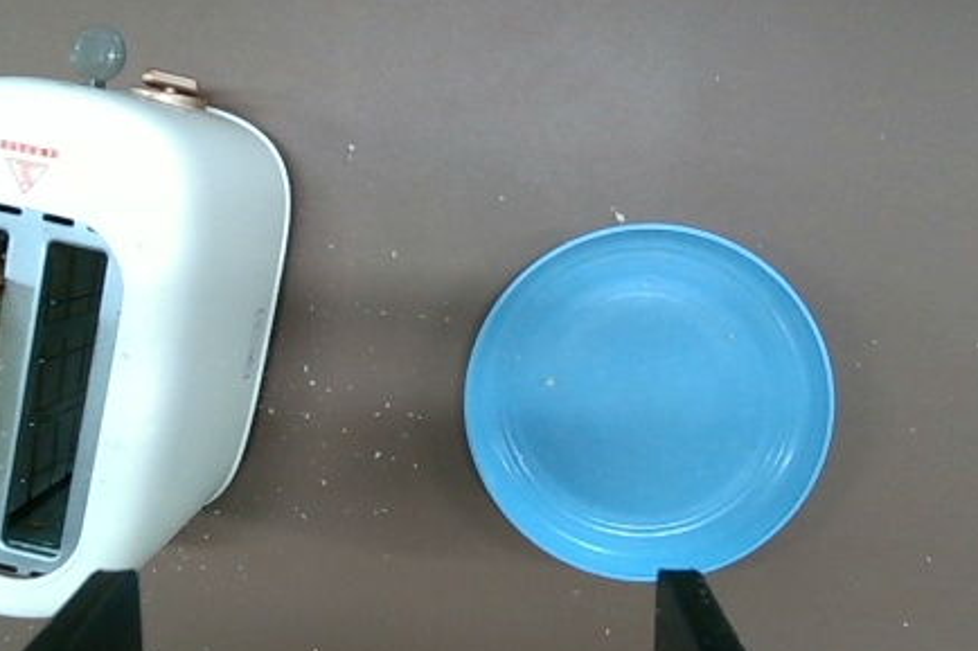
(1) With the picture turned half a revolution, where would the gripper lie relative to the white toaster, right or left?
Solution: left
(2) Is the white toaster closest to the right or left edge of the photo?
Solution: left
